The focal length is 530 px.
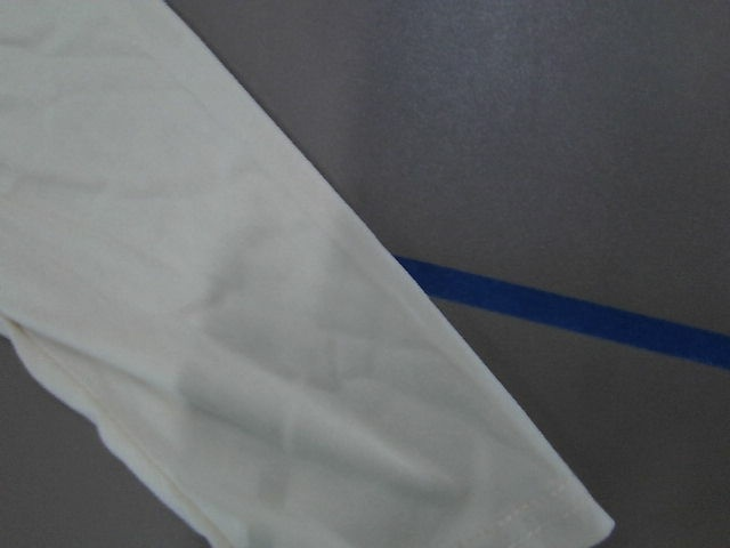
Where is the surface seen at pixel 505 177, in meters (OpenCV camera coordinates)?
(0.044, -0.030, 0.167)

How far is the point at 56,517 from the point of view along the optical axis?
173 millimetres

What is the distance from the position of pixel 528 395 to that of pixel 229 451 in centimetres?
9.6

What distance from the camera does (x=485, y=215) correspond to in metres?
0.167

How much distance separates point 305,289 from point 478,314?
0.056 m

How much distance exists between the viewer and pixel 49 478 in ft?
0.569

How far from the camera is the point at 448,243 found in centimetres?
16.7

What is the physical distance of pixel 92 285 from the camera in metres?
0.175

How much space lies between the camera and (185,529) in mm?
170

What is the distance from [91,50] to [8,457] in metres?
0.139

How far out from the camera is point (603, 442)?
0.531 ft

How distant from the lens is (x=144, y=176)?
0.175m

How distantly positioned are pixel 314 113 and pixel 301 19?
0.032m

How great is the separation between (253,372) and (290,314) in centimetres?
2.2

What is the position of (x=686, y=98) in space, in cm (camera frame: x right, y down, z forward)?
(10.0, -5.4, 16.4)

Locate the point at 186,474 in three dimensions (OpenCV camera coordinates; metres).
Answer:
(-0.058, 0.065, 0.170)

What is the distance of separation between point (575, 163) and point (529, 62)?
0.036 m

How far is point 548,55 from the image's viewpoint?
0.167 meters
